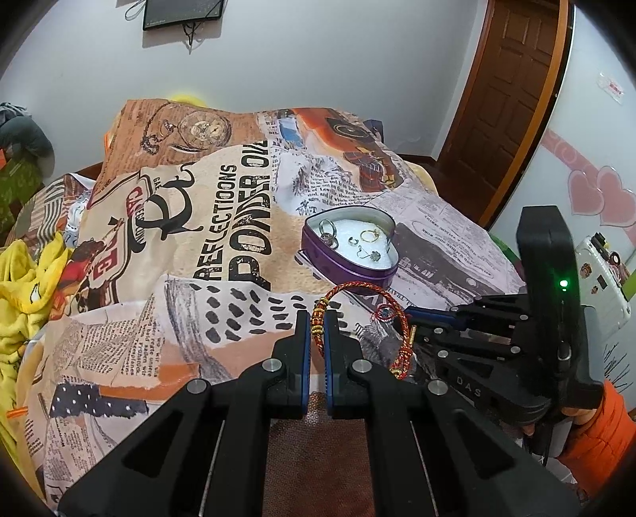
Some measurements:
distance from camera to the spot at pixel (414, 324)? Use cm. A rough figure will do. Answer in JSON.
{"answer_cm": 18}

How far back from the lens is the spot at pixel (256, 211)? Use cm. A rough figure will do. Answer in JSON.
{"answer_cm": 24}

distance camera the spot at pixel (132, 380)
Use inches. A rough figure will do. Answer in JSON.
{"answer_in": 4}

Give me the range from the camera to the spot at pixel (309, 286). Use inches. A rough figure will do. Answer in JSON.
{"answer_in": 9}

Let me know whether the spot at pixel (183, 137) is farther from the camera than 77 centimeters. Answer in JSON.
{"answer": false}

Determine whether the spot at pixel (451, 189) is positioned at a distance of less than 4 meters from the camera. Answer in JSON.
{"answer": true}

